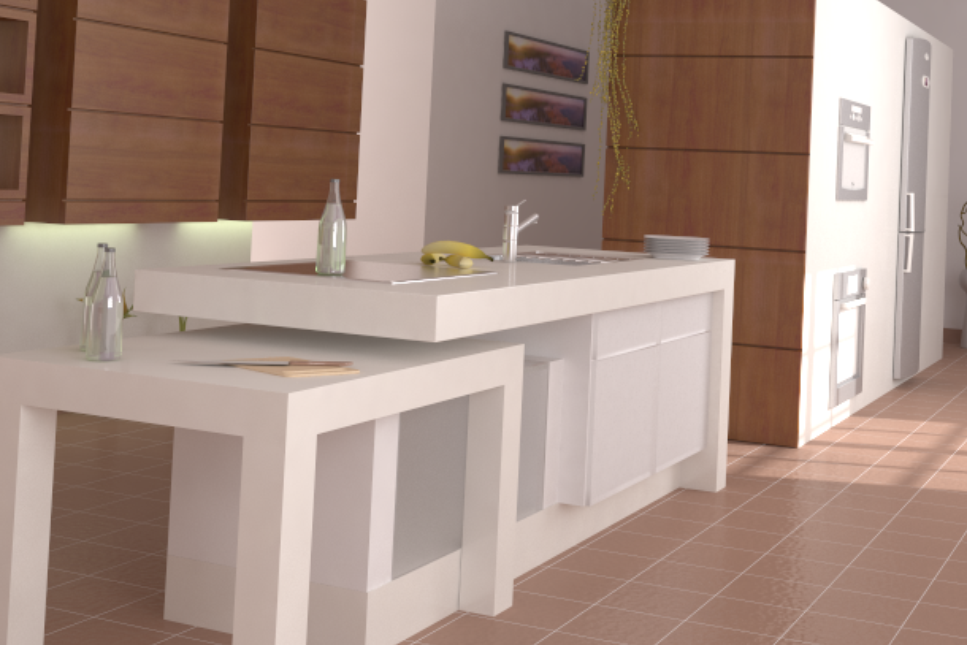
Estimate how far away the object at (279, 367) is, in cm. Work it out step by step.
Edge pixels: (218, 365), (354, 365)
Real size ~ 28.1 cm
Size in pixels = 354 - 218 = 136 px
Focal length ~ 1410 px
Distance from the camera = focal length * real size / size in pixels = 1410 * 28.1 / 136 = 291.3 cm
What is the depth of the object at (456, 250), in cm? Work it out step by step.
Edge pixels: (422, 258), (490, 256)
Real size ~ 19.0 cm
Size in pixels = sqrt((490 - 422)**2 + (258 - 256)**2) = 68 px
Distance from the camera = focal length * real size / size in pixels = 1410 * 19.0 / 68 = 394.0 cm
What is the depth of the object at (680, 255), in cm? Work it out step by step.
Edge pixels: (649, 256), (708, 253)
Real size ~ 20.7 cm
Size in pixels = sqrt((708 - 649)**2 + (256 - 253)**2) = 59 px
Distance from the camera = focal length * real size / size in pixels = 1410 * 20.7 / 59 = 494.7 cm
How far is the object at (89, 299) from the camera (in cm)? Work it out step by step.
Edge pixels: (105, 242), (80, 351)
Real size ~ 24.2 cm
Size in pixels = sqrt((105 - 80)**2 + (351 - 242)**2) = 112 px
Distance from the camera = focal length * real size / size in pixels = 1410 * 24.2 / 112 = 304.7 cm
